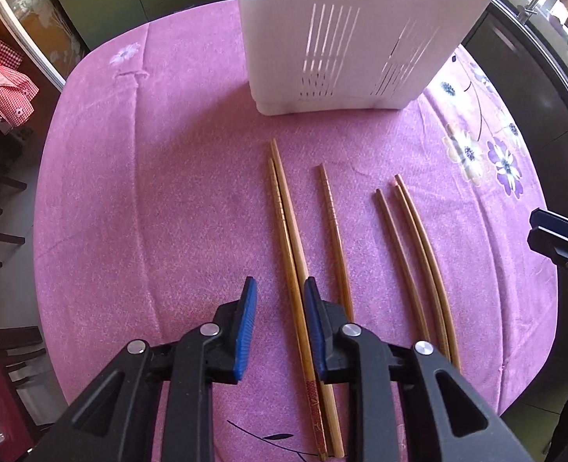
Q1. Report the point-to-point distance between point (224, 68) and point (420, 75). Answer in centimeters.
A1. 16.1 cm

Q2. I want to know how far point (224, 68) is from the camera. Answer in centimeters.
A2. 17.2 cm

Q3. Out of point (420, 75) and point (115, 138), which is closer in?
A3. point (420, 75)

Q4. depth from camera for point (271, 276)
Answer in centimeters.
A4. 14.3 cm

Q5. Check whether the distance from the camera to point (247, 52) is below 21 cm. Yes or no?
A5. yes

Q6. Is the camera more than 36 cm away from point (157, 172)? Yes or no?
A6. no

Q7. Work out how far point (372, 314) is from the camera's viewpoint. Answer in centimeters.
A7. 14.2 cm

